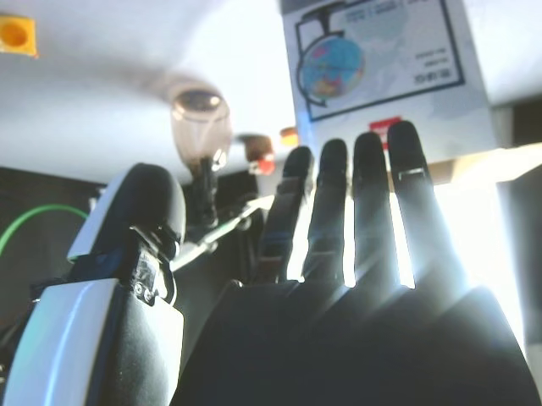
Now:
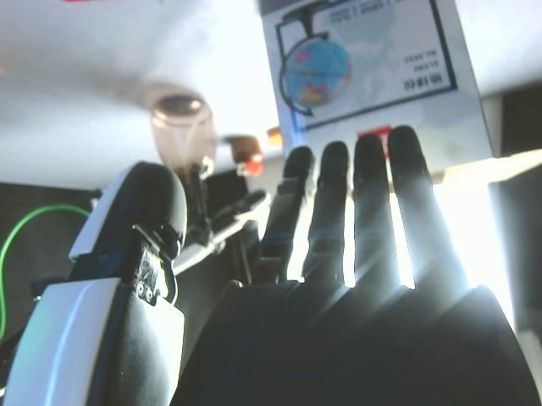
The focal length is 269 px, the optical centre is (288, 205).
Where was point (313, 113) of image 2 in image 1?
[327, 104]
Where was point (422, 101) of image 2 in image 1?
[431, 93]
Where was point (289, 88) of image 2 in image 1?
[305, 81]
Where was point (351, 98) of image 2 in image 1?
[364, 91]
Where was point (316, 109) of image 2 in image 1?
[330, 100]
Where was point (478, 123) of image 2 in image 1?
[485, 115]
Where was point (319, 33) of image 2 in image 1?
[336, 31]
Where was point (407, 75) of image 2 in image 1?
[418, 70]
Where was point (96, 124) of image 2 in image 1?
[118, 116]
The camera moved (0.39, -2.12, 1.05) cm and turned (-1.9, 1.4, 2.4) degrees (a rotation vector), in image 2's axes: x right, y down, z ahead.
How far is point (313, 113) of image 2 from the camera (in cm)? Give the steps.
Same point in image 1: (327, 104)
Lens distortion: small
Without the rotation = (327, 104) rotated by (1.9, -1.4, -2.4) degrees = (316, 93)
Parallax in y = 93 − 113 = -20 px
Pixels from centre = 93 − 205 = -112 px
Depth = (focal length × move down − pixels from centre × move ahead) / parallax = (269 × (-2.12) − (-112) × 1.05) / (-20) = (-570.28 − (-117.6)) / (-20) = -452.68 / (-20) = 22.6 cm
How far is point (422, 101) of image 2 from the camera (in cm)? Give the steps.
Same point in image 1: (431, 93)
Lens distortion: small
Without the rotation = (431, 93) rotated by (1.9, -1.4, -2.4) degrees = (420, 78)
Parallax in y = 78 − 101 = -23 px
Pixels from centre = 78 − 205 = -127 px
Depth = (focal length × move down − pixels from centre × move ahead) / parallax = (269 × (-2.12) − (-127) × 1.05) / (-23) = (-570.28 − (-133.35)) / (-23) = -436.93 / (-23) = 19.0 cm
